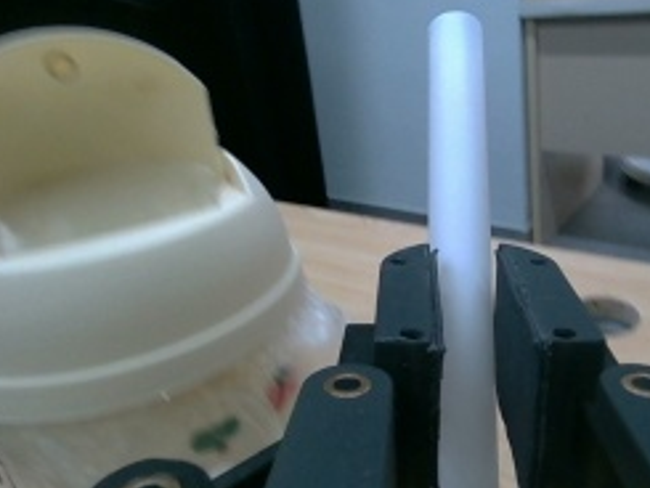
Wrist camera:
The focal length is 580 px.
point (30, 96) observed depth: 22.1 centimeters
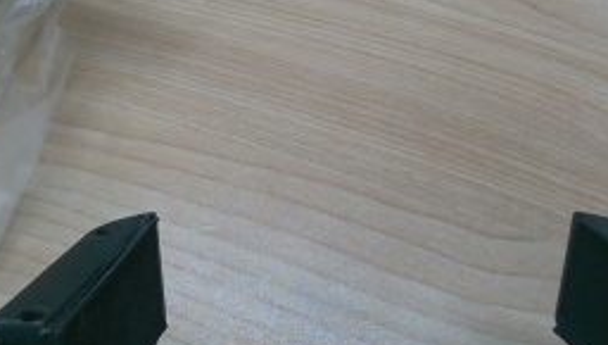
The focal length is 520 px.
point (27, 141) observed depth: 15.6 centimeters
